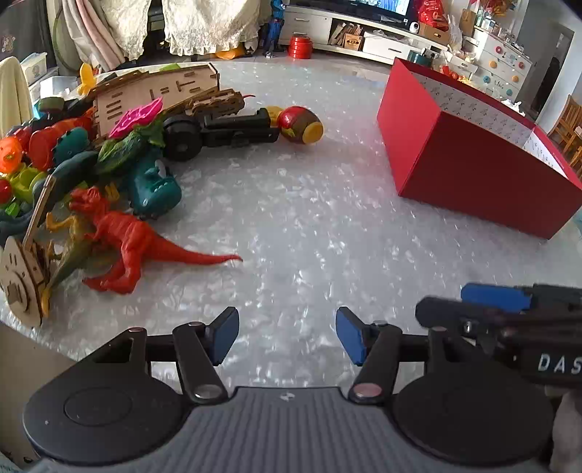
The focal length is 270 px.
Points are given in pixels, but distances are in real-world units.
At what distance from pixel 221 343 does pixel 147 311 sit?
4.09 inches

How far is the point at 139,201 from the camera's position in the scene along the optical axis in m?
0.205

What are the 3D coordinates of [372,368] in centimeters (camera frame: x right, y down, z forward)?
(2.4, 3.4, 6.9)

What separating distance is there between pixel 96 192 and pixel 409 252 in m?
0.278

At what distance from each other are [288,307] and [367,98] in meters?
0.405

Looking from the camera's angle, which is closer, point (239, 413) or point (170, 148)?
point (239, 413)

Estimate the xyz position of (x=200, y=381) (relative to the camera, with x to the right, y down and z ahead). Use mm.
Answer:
(-22, 35, 61)

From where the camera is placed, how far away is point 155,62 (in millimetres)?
1466

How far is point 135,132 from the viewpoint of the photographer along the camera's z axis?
0.673 feet

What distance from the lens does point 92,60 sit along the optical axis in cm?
123.2

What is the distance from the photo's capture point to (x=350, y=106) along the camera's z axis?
0.380m

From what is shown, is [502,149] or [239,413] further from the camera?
[502,149]

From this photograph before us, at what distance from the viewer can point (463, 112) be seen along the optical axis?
317mm

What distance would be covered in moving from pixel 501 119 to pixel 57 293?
61.4 centimetres

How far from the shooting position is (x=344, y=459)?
41mm

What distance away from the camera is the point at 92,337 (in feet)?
0.514

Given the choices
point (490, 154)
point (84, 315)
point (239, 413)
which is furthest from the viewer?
point (490, 154)
